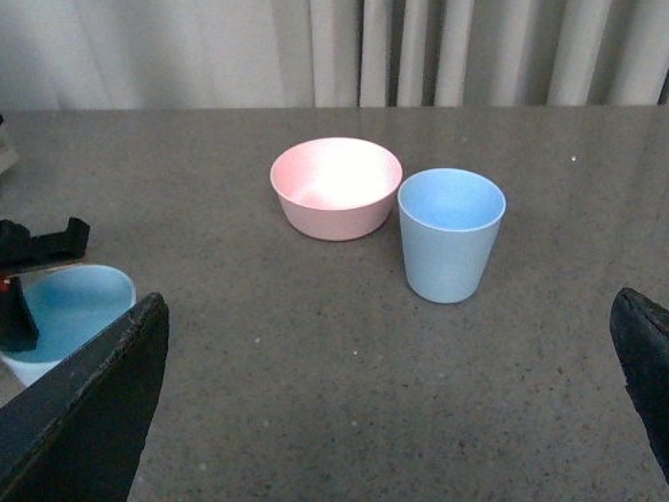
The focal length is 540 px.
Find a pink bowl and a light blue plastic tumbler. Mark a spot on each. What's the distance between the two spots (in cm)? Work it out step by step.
Pink bowl: pixel (335, 185), depth ≈ 54.1 cm
Light blue plastic tumbler: pixel (452, 209), depth ≈ 42.8 cm
Gap in the image plane ≈ 9.7 cm
Depth gap = 54.1 - 42.8 = 11.3 cm
Straight-line distance = sqrt(gap in the image plane^2 + depth gap^2) = sqrt(9.7^2 + 11.3^2) = 14.9 cm
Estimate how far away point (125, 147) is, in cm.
63.0
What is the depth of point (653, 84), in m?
0.678
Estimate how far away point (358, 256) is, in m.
0.463
